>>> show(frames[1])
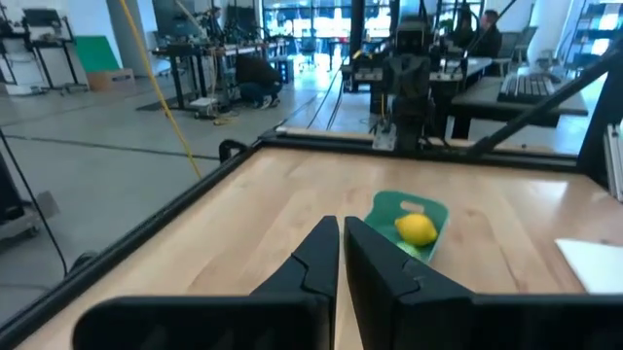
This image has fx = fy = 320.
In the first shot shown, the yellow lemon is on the right.
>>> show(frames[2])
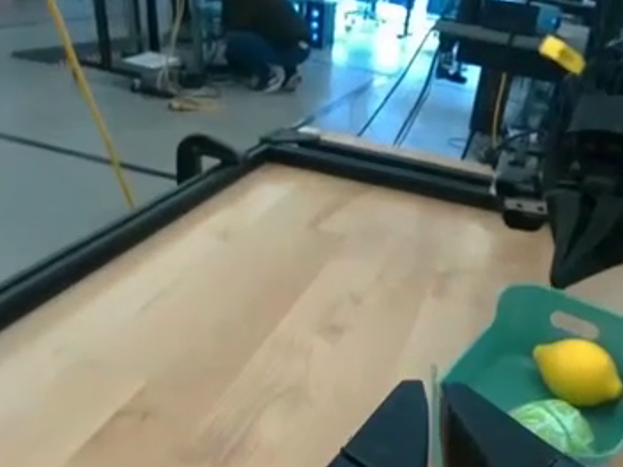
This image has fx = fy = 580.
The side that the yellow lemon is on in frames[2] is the right.
